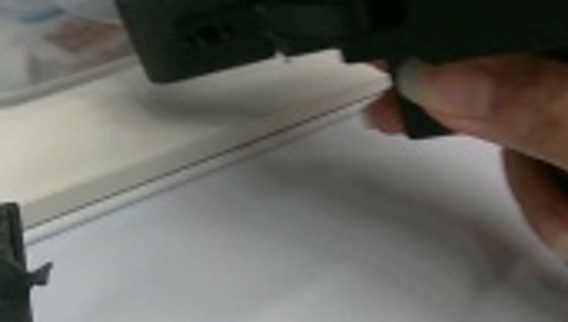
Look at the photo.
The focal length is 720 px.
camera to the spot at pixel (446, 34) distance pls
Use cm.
around 15.3cm
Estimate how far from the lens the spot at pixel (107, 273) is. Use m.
around 0.185m
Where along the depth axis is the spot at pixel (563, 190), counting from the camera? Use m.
around 0.191m
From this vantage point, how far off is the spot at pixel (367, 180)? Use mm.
around 245mm
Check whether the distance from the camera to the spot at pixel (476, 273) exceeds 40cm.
no
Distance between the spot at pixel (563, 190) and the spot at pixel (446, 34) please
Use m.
around 0.065m
